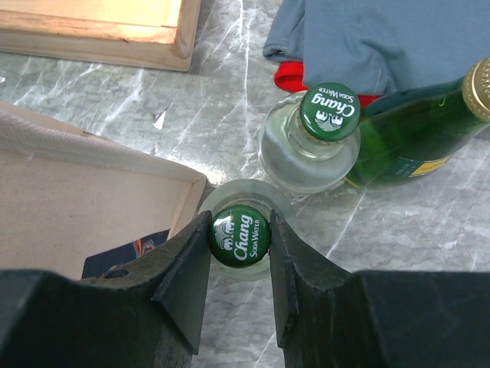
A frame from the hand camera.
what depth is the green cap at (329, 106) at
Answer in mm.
127 millimeters
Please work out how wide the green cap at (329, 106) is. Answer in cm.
2.6 centimeters
